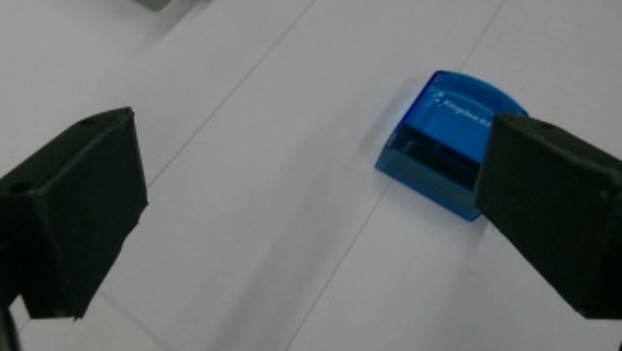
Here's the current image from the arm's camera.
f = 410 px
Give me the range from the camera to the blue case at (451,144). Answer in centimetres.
approximately 17.9 cm
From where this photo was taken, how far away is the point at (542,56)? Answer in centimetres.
approximately 23.0 cm
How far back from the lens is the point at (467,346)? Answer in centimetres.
approximately 16.7 cm
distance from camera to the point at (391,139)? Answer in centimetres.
approximately 18.1 cm
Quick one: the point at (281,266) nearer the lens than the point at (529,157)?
no
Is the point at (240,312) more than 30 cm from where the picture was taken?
no
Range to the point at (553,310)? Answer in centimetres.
approximately 17.5 cm
